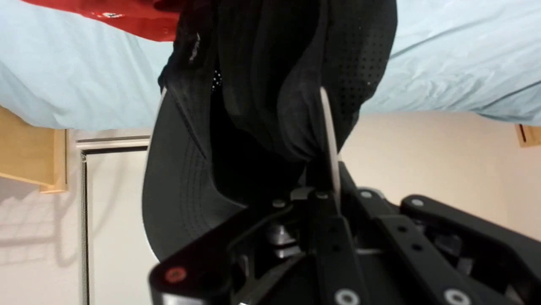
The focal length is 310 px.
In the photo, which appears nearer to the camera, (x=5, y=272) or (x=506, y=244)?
(x=506, y=244)

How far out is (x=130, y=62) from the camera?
0.61 metres

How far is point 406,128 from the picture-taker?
1587 millimetres

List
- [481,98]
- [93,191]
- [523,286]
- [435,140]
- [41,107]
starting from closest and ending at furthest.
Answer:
[523,286], [41,107], [481,98], [93,191], [435,140]

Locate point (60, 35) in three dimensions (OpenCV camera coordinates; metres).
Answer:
(-0.342, -0.191, 0.502)

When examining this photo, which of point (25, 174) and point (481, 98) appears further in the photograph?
point (481, 98)

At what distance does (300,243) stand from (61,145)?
44.94 inches

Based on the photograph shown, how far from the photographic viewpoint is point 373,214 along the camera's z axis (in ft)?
0.38

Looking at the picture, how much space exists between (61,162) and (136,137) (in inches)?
18.61

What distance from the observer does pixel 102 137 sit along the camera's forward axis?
142.2cm

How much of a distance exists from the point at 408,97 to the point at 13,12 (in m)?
1.08

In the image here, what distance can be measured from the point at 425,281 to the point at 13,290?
1.66 meters

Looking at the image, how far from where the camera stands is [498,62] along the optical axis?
34.35 inches

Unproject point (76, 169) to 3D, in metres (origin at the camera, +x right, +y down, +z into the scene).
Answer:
(-0.868, 0.072, 1.375)

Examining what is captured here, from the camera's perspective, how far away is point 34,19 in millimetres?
460

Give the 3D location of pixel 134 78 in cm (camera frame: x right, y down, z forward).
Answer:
(-29.9, -16.3, 67.3)

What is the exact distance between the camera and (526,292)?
0.289 ft

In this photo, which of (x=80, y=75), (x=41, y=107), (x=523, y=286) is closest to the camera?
(x=523, y=286)

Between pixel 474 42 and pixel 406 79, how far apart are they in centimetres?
20.2

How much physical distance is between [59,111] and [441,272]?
91.8cm

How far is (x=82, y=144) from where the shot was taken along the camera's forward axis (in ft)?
4.58

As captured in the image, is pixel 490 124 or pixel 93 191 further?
pixel 490 124

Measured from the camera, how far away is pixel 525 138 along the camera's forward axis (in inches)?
60.28
